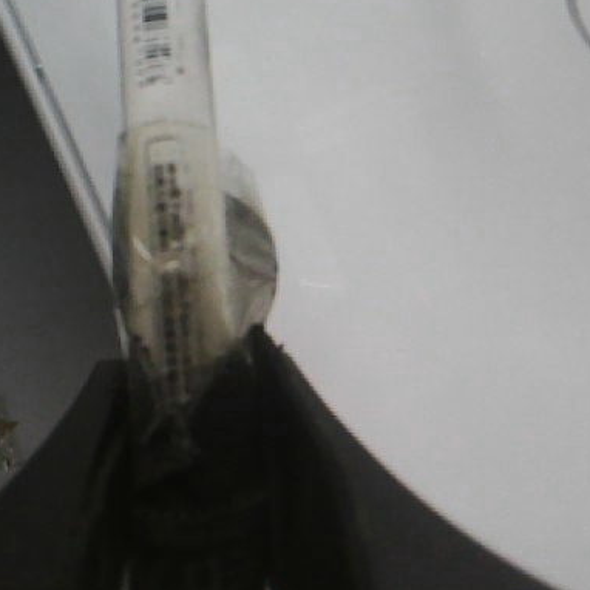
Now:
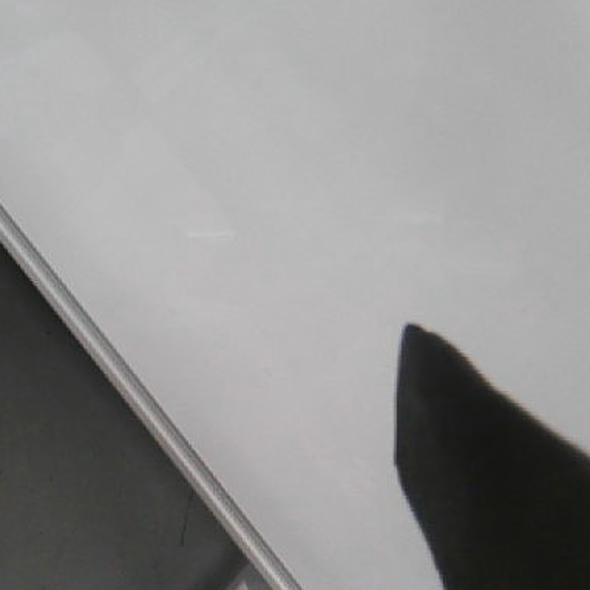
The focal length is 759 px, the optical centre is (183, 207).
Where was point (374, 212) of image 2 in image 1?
[563, 463]
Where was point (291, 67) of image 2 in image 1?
[514, 268]
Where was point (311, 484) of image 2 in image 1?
out of view
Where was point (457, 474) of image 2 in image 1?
on the gripper
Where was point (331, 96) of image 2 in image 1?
[554, 319]
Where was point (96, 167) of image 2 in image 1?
hidden
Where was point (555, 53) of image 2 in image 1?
out of view
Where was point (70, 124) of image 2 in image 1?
hidden
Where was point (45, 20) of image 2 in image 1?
[239, 113]
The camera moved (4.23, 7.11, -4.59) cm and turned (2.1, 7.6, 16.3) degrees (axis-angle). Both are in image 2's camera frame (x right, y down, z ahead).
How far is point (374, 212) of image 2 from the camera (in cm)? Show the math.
In image 1: (563, 463)
Lens distortion: small
With the camera's turn undone = (563, 463) rotated by (-2.1, -7.6, -16.3) degrees = (505, 380)
Parallax in y = 380 - 212 = 168 px
Pixels from centre = 380 - 207 = 173 px
Depth = (focal length * move down - pixels from centre * move ahead) / parallax = (759 * 7.11 - 173 * (-4.59)) / 168 = (5396.49 - (-794.07)) / 168 = 6190.56 / 168 = 36.8 cm
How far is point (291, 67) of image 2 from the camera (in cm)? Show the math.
In image 1: (514, 268)
Lens distortion: small
With the camera's turn undone = (514, 268) rotated by (-2.1, -7.6, -16.3) degrees = (409, 215)
Parallax in y = 215 - 67 = 148 px
Pixels from centre = 215 - 207 = 8 px
Depth = (focal length * move down - pixels from centre * move ahead) / parallax = (759 * 7.11 - 8 * (-4.59)) / 148 = (5396.49 - (-36.72)) / 148 = 5433.21 / 148 = 36.7 cm
